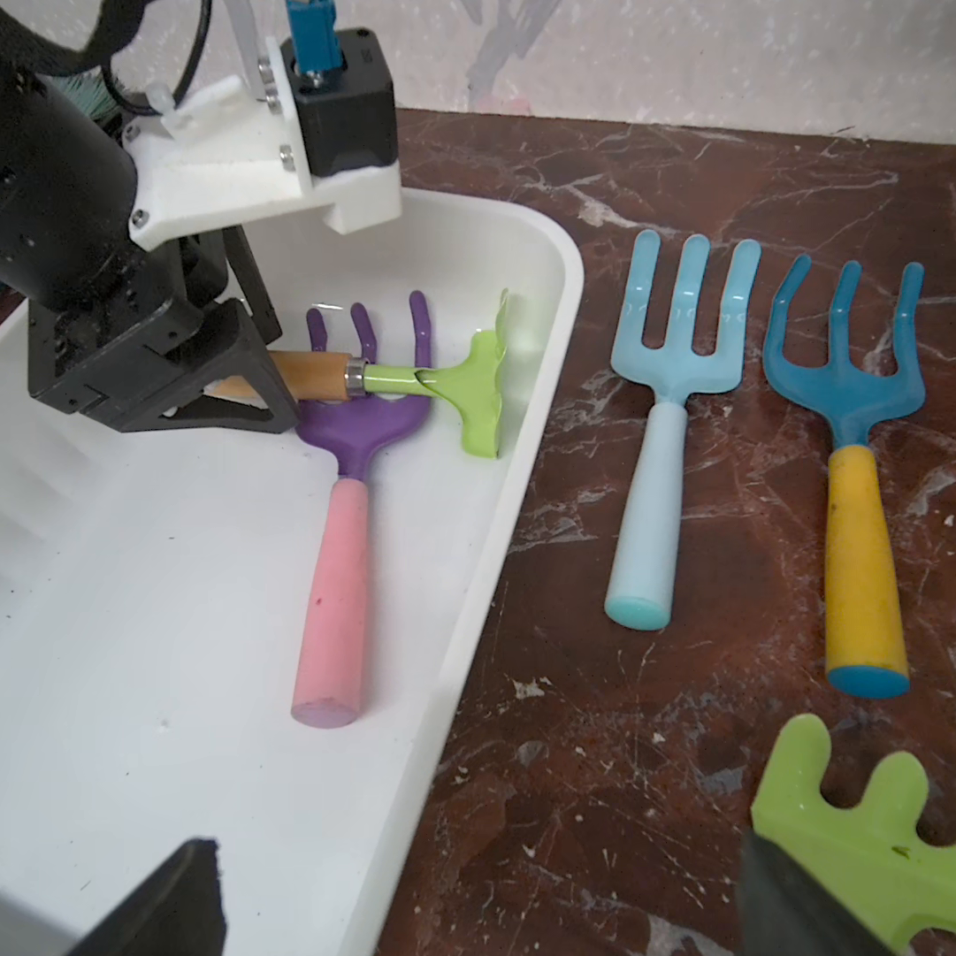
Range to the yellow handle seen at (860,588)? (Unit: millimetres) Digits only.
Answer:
226
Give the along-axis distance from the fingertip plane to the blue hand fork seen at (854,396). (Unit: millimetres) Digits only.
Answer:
219
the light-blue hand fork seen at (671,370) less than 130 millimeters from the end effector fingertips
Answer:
No.
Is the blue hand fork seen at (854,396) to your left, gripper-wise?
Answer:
No.
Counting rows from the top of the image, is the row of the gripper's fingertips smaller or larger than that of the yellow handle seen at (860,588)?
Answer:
Larger.
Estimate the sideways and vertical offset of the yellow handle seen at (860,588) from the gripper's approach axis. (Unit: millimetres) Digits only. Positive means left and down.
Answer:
-145, 33
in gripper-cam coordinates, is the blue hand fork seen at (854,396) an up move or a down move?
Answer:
up
